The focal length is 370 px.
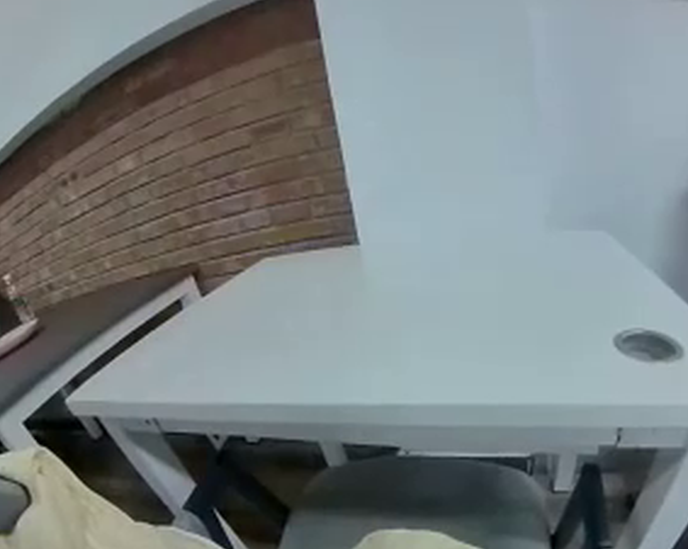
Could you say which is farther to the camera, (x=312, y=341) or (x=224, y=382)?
(x=312, y=341)

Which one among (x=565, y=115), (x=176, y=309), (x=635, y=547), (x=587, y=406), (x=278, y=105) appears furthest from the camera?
(x=176, y=309)

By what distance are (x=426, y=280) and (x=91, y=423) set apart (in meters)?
2.14

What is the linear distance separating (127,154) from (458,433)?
1.35 meters

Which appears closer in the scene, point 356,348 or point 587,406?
point 587,406

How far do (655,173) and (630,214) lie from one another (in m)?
0.13

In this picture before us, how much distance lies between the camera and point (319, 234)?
112.7cm

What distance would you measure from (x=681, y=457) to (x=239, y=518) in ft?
4.25

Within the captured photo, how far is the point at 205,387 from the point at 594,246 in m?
0.66

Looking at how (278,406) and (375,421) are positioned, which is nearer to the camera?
(375,421)

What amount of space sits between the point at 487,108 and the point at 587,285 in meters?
0.45

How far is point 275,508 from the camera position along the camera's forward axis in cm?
53.8

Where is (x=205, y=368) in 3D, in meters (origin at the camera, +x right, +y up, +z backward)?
(-0.173, -0.106, -0.443)

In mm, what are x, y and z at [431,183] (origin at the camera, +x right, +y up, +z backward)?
(179, 199, -797)

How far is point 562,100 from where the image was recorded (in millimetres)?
816

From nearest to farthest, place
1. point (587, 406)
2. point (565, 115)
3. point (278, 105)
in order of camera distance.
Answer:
point (587, 406), point (565, 115), point (278, 105)

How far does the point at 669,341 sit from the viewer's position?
0.879 feet

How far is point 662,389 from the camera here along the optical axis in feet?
0.70

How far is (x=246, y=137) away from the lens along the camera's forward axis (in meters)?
1.09

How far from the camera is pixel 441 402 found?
0.891 feet

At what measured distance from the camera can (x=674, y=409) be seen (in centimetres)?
19.5

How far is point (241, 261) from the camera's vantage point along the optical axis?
122.9cm

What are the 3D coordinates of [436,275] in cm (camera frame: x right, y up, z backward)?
(14.2, 0.2, -57.3)
